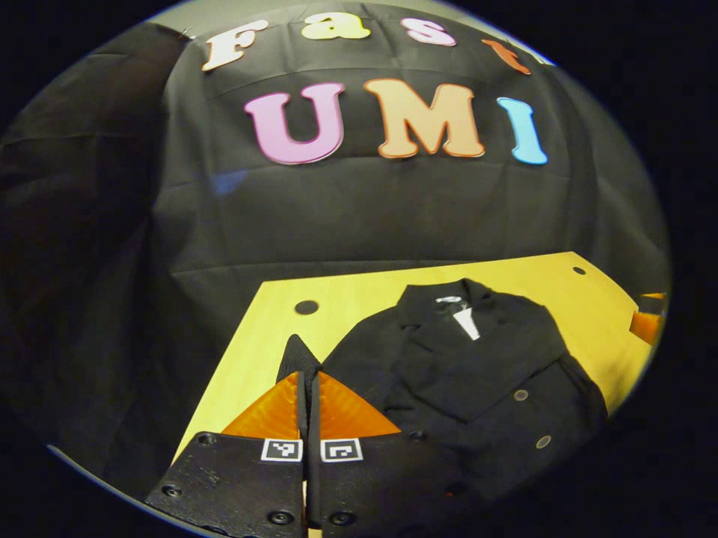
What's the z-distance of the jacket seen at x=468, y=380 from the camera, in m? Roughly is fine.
0.24 m.
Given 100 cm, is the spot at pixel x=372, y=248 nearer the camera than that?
Yes.
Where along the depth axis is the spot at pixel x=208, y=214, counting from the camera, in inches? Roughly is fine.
24 in.
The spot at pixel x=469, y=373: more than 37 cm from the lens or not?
No.
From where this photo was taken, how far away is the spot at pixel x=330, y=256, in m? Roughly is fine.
0.71 m.
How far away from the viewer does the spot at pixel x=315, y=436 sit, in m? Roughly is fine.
0.07 m.
